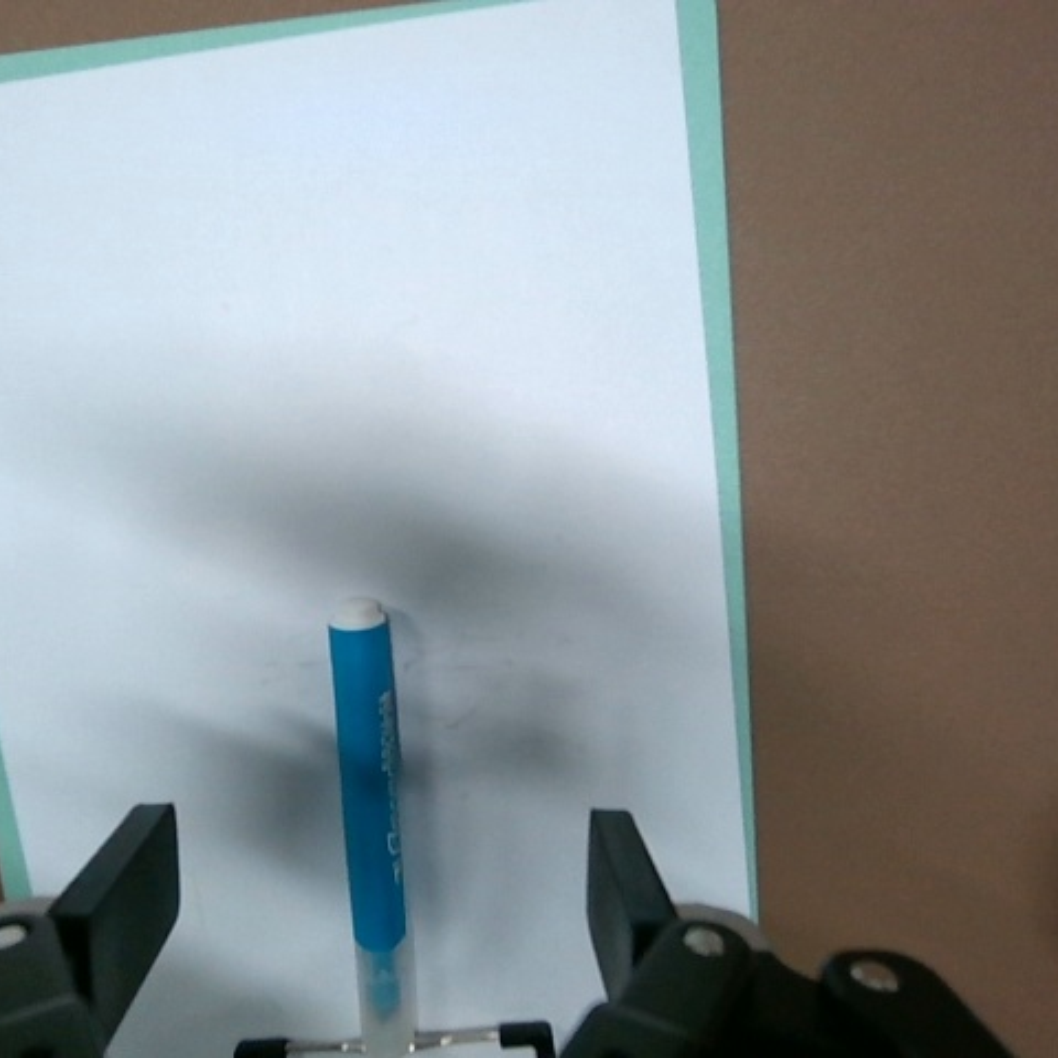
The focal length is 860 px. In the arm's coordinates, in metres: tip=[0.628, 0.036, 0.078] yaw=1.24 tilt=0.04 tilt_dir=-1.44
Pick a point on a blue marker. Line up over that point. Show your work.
Blue marker: at (360, 638)
Going straight down, the gripper lands at: (414, 709)
Offset right in the image ≈ -0.013 m
Offset up in the image ≈ 0.024 m
Image right, in the arm's axes = (cos(yaw), sin(yaw)) = (cos(1.24), sin(1.24)) = (0.325, 0.946)
Image up, in the arm's axes = (-sin(yaw), cos(yaw)) = (-0.946, 0.325)
Move = offset right × image right + offset up × image up = -0.013 × (0.325, 0.946) + 0.024 × (-0.946, 0.325) = (-0.027, -0.004) m
Target = tip + move = (0.628, 0.036) + (-0.027, -0.004) = (0.601, 0.032) m
Length of the move = √((-0.027)² + (-0.004)²) = 0.027 m
Lined up before the move (within 0.02 m)? 0.027 ≥ 0.02, so no
